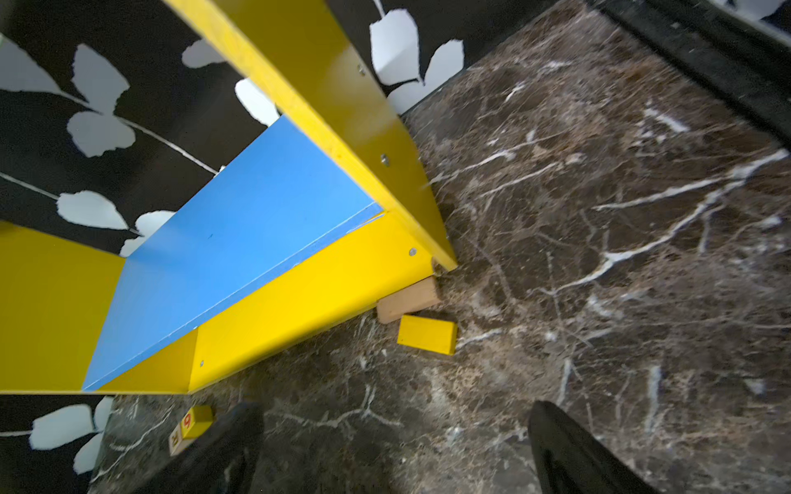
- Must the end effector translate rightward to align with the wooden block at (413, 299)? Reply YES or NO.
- YES
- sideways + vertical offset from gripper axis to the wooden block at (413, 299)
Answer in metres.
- right: 0.022 m; down: 0.090 m
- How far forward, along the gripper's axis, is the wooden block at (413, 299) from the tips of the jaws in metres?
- 0.189 m
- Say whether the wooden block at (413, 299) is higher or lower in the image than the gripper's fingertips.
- higher
